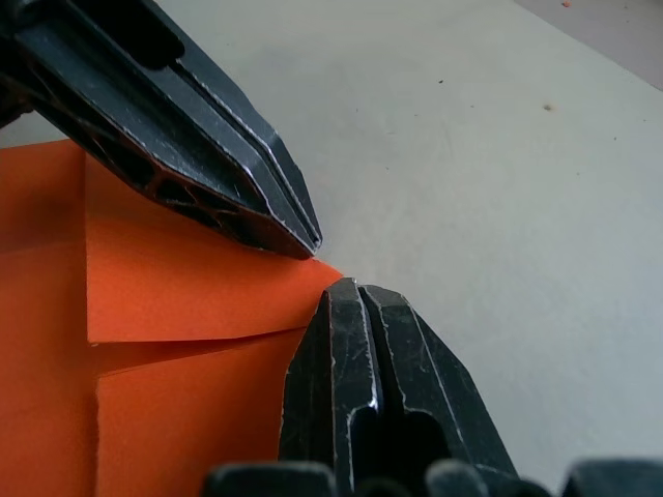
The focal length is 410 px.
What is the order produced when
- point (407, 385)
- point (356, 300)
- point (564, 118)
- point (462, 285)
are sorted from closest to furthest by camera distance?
1. point (407, 385)
2. point (356, 300)
3. point (462, 285)
4. point (564, 118)

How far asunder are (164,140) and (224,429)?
0.060 m

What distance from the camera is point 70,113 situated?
7.7 cm

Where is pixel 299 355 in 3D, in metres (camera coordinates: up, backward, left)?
(-0.020, -0.072, 0.006)

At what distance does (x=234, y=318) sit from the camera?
95 mm

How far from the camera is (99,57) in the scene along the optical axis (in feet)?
0.247

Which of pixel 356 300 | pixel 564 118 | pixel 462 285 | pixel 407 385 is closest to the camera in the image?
pixel 407 385

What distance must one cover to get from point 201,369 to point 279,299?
0.024 m

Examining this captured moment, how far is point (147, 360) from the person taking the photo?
87mm

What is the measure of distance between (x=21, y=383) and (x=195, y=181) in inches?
2.17

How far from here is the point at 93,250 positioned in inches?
3.67

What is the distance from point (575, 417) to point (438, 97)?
12.1 cm

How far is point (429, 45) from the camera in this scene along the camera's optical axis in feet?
0.593

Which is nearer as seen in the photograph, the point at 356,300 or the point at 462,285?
the point at 356,300

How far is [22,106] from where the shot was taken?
85 millimetres

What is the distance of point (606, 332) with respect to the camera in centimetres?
10.9

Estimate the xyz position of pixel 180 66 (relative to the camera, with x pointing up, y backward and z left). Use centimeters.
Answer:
(3.7, -8.2, 3.1)

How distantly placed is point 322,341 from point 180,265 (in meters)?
0.045

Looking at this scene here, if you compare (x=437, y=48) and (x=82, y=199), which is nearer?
(x=82, y=199)

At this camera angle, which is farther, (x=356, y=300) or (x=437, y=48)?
(x=437, y=48)

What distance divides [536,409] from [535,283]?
0.120 feet

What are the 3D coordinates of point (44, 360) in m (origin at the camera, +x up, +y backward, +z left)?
(-0.024, -0.085, 0.061)

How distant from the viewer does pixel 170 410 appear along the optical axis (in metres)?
0.082
